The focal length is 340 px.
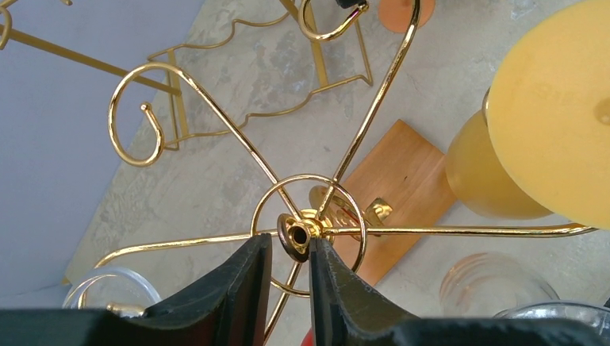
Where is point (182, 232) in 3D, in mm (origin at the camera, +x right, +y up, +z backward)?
(-203, -98, -565)

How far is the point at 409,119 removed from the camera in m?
0.455

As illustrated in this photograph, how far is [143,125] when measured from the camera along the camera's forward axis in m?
0.612

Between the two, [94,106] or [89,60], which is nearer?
[89,60]

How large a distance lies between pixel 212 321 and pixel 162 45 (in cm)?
60.5

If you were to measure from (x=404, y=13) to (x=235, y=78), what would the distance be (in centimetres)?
27.1

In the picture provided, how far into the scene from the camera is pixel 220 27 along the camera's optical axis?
57.0 centimetres

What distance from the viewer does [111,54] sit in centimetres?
51.2

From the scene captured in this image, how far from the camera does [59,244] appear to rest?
616mm

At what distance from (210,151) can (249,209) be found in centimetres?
11.8

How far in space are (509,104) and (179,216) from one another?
54.2 cm

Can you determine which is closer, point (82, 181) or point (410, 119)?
point (410, 119)

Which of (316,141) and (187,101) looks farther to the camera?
(187,101)

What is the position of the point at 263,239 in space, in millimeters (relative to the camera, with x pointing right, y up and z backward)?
(-15, -25, -126)

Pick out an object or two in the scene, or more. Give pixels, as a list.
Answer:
- gold rack (371, 113)

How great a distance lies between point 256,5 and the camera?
549 millimetres

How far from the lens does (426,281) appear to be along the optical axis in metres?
0.433

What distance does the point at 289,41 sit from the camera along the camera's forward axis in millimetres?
525
